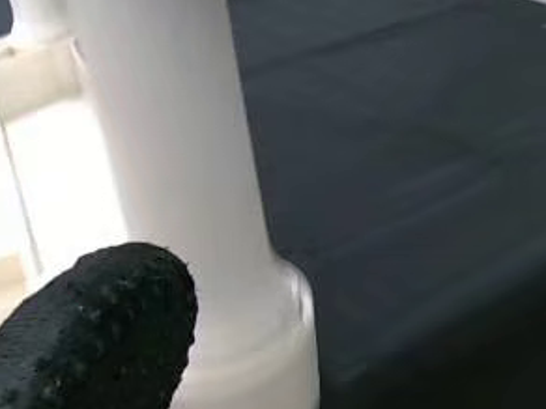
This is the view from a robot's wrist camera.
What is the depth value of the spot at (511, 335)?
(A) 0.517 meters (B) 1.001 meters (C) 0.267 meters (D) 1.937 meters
C
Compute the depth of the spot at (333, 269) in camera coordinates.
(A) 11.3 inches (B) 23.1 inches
A
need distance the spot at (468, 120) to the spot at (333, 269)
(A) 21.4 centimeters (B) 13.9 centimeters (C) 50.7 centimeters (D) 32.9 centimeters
B
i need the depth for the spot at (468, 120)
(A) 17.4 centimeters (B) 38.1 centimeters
B
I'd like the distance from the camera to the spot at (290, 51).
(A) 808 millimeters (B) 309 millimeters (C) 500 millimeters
C
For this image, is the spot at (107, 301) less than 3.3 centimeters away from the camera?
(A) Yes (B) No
B
